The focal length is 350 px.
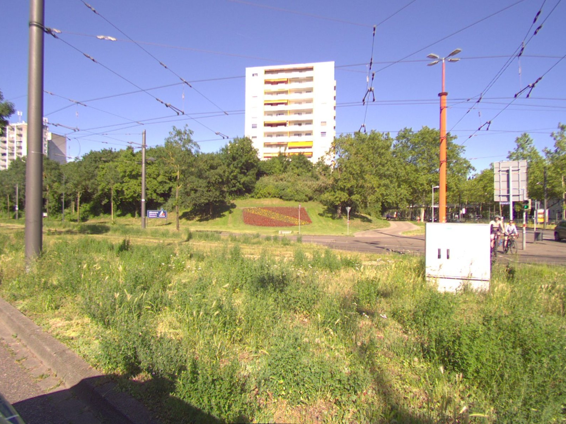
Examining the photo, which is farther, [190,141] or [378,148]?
[378,148]

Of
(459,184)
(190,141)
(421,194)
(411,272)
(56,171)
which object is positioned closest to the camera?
(411,272)

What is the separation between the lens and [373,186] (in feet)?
150

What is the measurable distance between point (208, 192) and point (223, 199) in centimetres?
254

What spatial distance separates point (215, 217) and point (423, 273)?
141 feet

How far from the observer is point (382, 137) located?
76.8 meters

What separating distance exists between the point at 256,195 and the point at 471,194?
52144 millimetres

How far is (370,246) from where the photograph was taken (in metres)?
21.8

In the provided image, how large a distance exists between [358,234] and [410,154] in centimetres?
3926

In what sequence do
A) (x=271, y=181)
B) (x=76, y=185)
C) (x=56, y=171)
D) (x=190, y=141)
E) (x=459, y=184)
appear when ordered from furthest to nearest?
(x=459, y=184) > (x=271, y=181) > (x=56, y=171) > (x=76, y=185) > (x=190, y=141)

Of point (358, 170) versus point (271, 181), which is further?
point (271, 181)

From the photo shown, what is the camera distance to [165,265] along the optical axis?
27.0 feet

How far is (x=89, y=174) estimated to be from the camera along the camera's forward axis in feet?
124

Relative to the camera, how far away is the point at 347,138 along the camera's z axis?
49.5 metres

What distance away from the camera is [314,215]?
163 feet

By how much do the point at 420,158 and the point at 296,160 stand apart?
2621 centimetres

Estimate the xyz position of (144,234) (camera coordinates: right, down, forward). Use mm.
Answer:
(-8916, 1420, 22233)

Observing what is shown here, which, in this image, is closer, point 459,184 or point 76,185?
point 76,185

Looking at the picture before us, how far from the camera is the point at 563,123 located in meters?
46.7

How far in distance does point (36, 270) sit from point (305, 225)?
38335 millimetres

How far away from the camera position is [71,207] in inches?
2783

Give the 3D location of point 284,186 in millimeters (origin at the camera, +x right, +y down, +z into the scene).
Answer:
(214, -3815, 54465)

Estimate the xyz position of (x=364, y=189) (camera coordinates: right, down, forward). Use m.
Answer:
(10.61, -2.86, 47.13)
